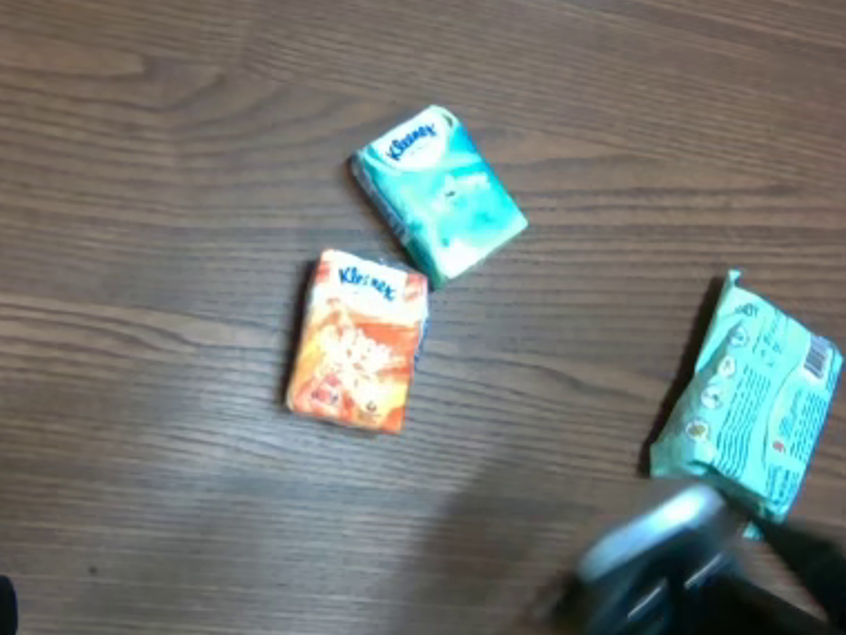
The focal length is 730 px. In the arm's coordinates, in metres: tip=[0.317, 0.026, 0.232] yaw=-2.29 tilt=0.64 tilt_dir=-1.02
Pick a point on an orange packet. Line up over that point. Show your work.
Orange packet: pixel (366, 315)
Spot straight below the gripper: (225, 499)
Error right in the image ≈ 0.055 m
Error up in the image ≈ 0.081 m
Image right, in the arm's axes = (cos(yaw), sin(yaw)) = (cos(-2.29), sin(-2.29)) = (-0.659, -0.752)
Image up, in the arm's axes = (-sin(yaw), cos(yaw)) = (0.752, -0.659)
Move = error right × image right + error up × image up = 0.055 × (-0.659, -0.752) + 0.081 × (0.752, -0.659) = (0.025, -0.095) m
New position = tip + move = (0.317, 0.026) + (0.025, -0.095) = (0.342, -0.069) m
Distance to move = √(0.025² + (-0.095)²) = 0.098 m
Lined up already (within 0.02 m)? 0.098 ≥ 0.02, so no
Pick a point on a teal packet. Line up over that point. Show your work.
Teal packet: pixel (740, 433)
Spot straight below the gripper: (225, 499)
Error right in the image ≈ 0.245 m
Error up in the image ≈ 0.033 m
Image right, in the arm's axes = (cos(yaw), sin(yaw)) = (cos(-2.29), sin(-2.29)) = (-0.659, -0.752)
Image up, in the arm's axes = (-sin(yaw), cos(yaw)) = (0.752, -0.659)
Move = error right × image right + error up × image up = 0.245 × (-0.659, -0.752) + 0.033 × (0.752, -0.659) = (-0.137, -0.206) m
New position = tip + move = (0.317, 0.026) + (-0.137, -0.206) = (0.180, -0.180) m
Distance to move = √((-0.137)² + (-0.206)²) = 0.247 m
Lined up already (within 0.02 m)? 0.247 ≥ 0.02, so no
